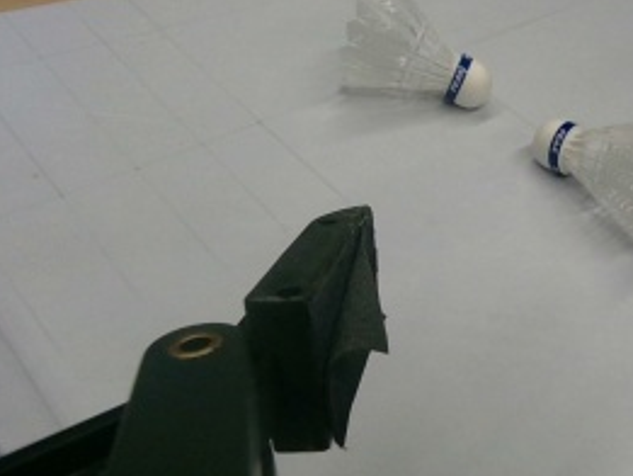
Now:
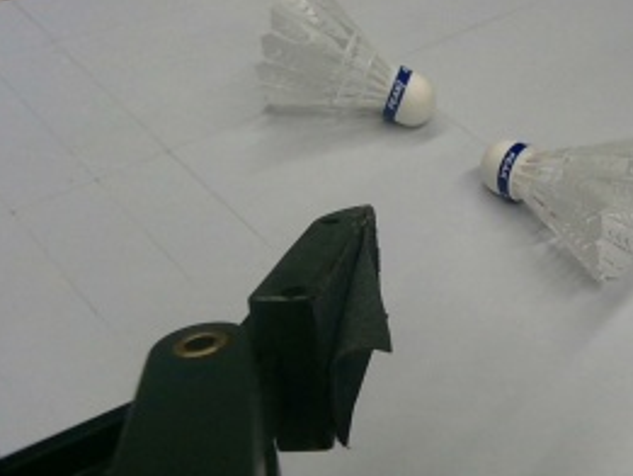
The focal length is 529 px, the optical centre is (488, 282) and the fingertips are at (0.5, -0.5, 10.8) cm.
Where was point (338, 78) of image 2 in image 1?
[407, 63]
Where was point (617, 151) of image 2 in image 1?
out of view
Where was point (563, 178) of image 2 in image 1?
[610, 150]
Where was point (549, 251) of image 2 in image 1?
[593, 218]
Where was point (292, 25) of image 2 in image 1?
[373, 14]
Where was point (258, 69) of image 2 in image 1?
[341, 51]
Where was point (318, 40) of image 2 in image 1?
[395, 27]
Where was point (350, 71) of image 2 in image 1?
[418, 57]
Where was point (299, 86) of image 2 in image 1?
[374, 68]
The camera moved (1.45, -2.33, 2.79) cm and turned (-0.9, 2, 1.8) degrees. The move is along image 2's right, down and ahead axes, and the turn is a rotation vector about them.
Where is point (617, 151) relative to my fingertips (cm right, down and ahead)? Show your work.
In image 1: out of view, so can't triangulate
Depth by eye: about 20.2 cm
Right of the camera = (x - centre x) * depth / focal length = (617 - 488) * 20.2 / 529 = 4.9 cm
Down from the camera = (y - centre y) * depth / focal length = (151 - 282) * 20.2 / 529 = -5.0 cm
Offset = (right, down, depth) - fingertips = (4.9, -5.0, 20.2) - (0.5, -0.5, 10.8) = (4.4, -4.5, 9.4) cm
Between the fingers? no
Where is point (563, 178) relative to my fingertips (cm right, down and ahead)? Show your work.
In image 1: (610, 150)
Lens distortion: small
With the camera's turn undone = (610, 150) rotated by (0.9, -2, -1.8) degrees = (587, 139)
Parallax in y = 139 - 178 = -39 px
Pixels from centre = 139 - 282 = -143 px
Depth = (focal length * move down - pixels from centre * move ahead) / parallax = (529 * (-2.33) - (-143) * 2.79) / (-39) = (-1232.57 - (-398.97)) / (-39) = -833.6 / (-39) = 21.4 cm
Right of the camera = (x - centre x) * depth / focal length = (563 - 488) * 21.4 / 529 = 3.0 cm
Down from the camera = (y - centre y) * depth / focal length = (178 - 282) * 21.4 / 529 = -4.2 cm
Offset = (right, down, depth) - fingertips = (3.0, -4.2, 21.4) - (0.5, -0.5, 10.8) = (2.5, -3.7, 10.6) cm
Between the fingers? no
